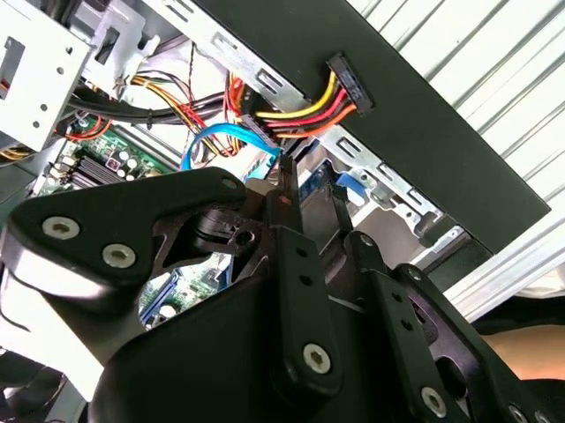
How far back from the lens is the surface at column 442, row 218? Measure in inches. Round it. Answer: Its depth is about 7 inches.
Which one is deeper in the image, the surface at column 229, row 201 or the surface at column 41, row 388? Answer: That would be the surface at column 41, row 388.
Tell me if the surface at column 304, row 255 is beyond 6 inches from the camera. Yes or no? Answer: No
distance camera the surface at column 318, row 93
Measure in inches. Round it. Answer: Somewhere near 6 inches.
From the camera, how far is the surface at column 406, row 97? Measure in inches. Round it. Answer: 6 inches, roughly.
